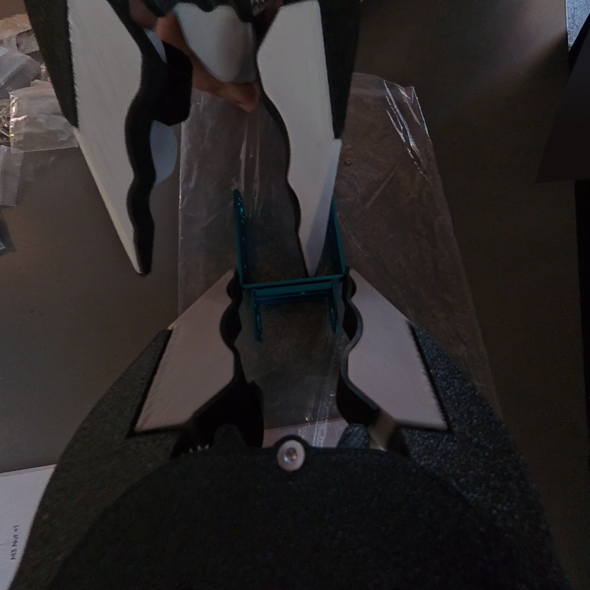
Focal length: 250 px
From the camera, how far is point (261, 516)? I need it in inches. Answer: 1.7
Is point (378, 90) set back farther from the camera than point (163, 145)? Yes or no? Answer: yes
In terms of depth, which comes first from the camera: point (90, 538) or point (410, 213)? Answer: point (90, 538)
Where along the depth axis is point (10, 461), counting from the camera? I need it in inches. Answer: 5.2
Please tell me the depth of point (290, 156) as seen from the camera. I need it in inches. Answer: 4.0
